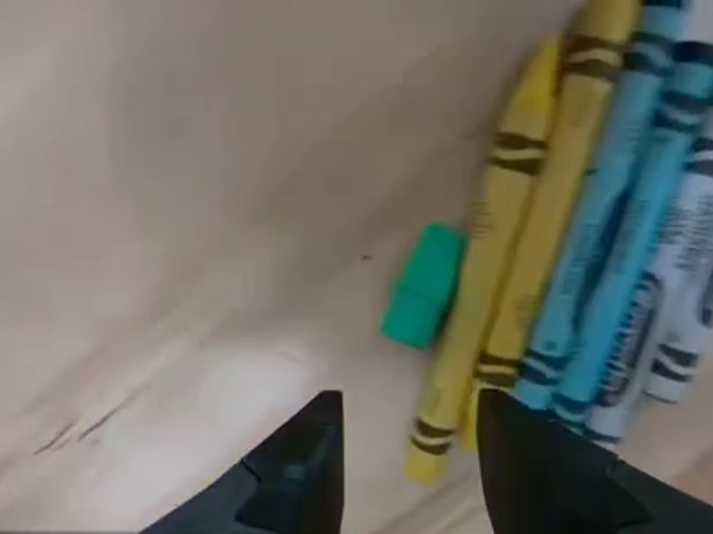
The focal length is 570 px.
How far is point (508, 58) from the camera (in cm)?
10.4
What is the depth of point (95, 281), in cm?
12.1
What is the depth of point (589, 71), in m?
0.099
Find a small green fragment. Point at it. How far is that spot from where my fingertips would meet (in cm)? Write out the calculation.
Where the fingertips would meet: at (416, 420), depth ≈ 11.0 cm
Small green fragment: at (424, 306), depth ≈ 11.3 cm
Forward = object depth - fingertip depth = 11.3 - 11.0 = 0.3 cm
Right of the fingertips ≈ 0.2 cm
Down from the fingertips ≈ -2.2 cm
Straight-line distance = √(forward² + right² + down²) = √(0.3² + 0.2² + (-2.2)²) = 2.2 cm
